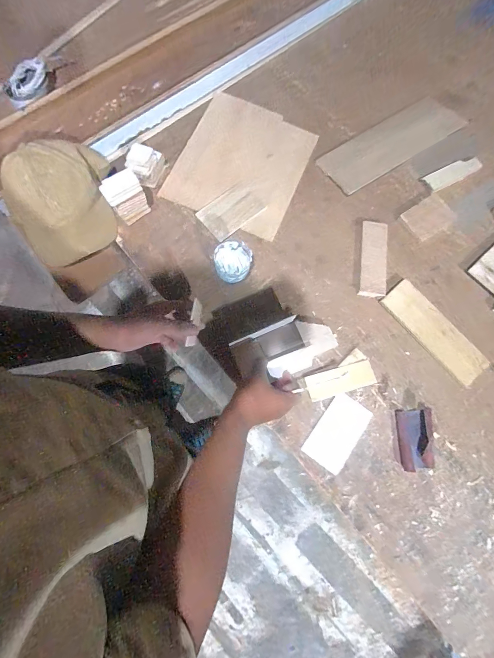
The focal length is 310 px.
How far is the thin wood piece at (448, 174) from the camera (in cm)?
67.8
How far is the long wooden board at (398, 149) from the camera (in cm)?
68.6
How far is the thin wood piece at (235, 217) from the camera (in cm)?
65.4
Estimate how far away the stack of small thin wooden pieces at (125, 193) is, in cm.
61.3
